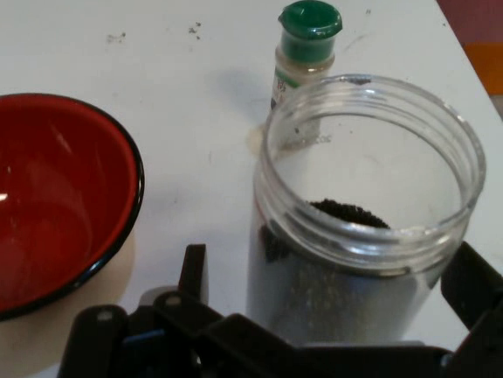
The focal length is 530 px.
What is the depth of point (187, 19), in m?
0.495
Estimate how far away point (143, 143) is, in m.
0.396
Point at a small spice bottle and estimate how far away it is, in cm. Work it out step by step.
Position in the image: (312, 23)
Edge pixels: (275, 52), (333, 58)
Size in the image = √((333 − 275)² + (58 − 52)²) = 58 px
True size ≈ 3.8 cm
Depth = focal length × true size / size in the image = 530 × 3.8 / 58 = 34.7 cm
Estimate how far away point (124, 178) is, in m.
0.306
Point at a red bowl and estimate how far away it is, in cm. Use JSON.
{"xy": [44, 172], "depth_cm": 35.2}
